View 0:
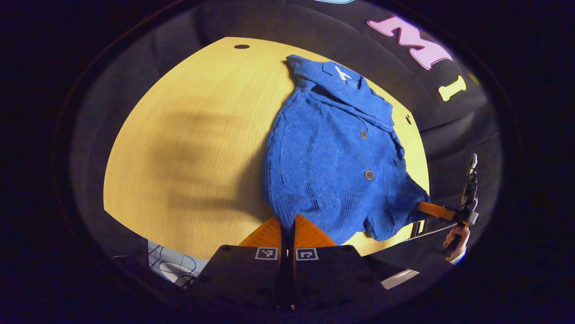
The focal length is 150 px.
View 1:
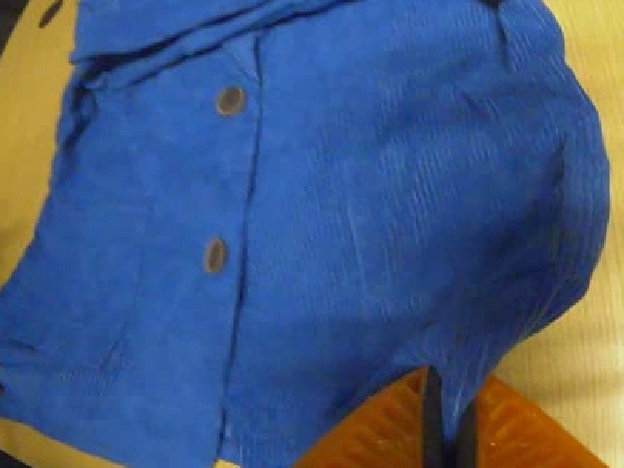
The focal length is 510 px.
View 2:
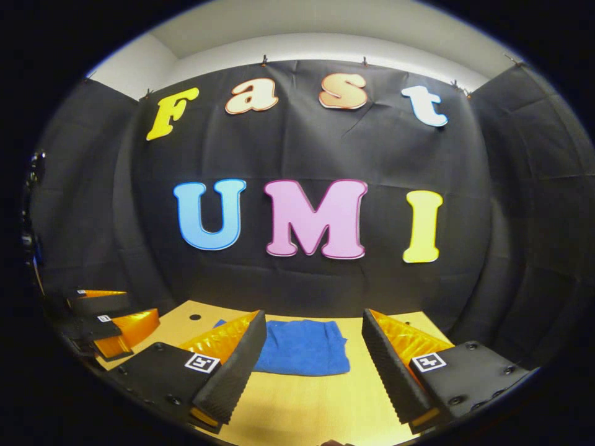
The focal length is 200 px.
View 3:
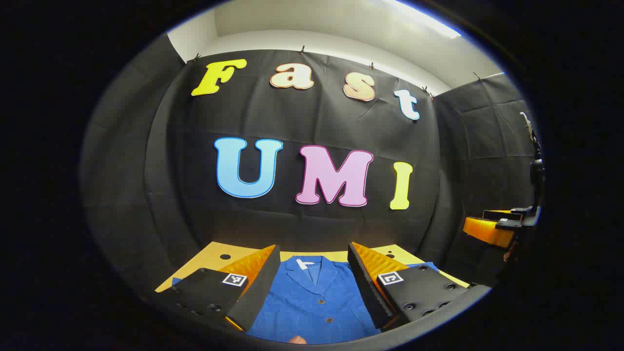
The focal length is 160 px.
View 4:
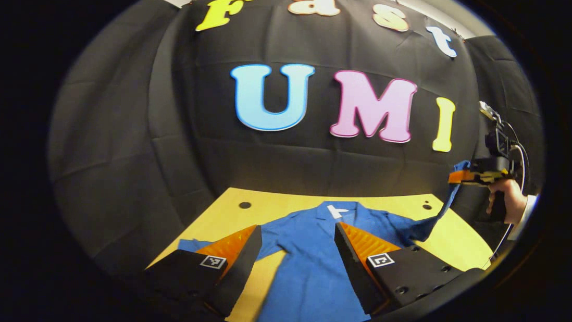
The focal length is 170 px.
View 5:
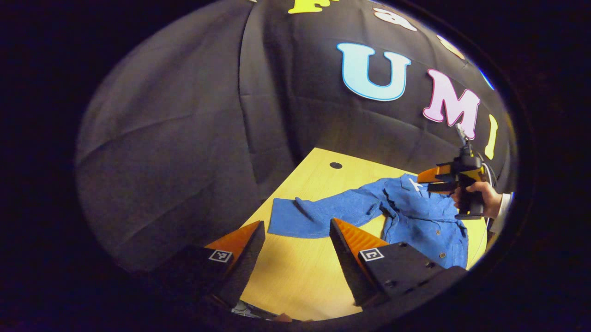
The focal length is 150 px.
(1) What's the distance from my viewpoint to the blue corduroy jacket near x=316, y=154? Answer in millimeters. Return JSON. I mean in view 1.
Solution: {"answer_mm": 268}
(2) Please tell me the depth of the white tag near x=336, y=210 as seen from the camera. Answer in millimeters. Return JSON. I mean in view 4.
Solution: {"answer_mm": 650}
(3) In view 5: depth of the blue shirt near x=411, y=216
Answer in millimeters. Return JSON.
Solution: {"answer_mm": 317}
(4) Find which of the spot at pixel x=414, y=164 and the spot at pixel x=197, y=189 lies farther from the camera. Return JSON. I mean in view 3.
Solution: {"answer": "spot at pixel x=414, y=164"}
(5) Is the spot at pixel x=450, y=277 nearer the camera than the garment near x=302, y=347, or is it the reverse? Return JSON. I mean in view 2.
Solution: {"answer": "garment near x=302, y=347"}
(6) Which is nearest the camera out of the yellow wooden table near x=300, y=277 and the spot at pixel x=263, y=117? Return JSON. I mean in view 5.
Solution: {"answer": "yellow wooden table near x=300, y=277"}
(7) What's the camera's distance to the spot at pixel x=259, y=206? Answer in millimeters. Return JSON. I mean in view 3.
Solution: {"answer_mm": 727}
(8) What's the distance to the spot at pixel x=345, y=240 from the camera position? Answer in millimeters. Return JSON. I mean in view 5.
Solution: {"answer_mm": 99}
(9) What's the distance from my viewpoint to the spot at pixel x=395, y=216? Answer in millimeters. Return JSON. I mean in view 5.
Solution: {"answer_mm": 313}
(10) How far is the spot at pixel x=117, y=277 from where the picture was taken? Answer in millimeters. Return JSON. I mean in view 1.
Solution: {"answer_mm": 320}
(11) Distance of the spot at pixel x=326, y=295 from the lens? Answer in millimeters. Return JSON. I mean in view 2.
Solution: {"answer_mm": 730}
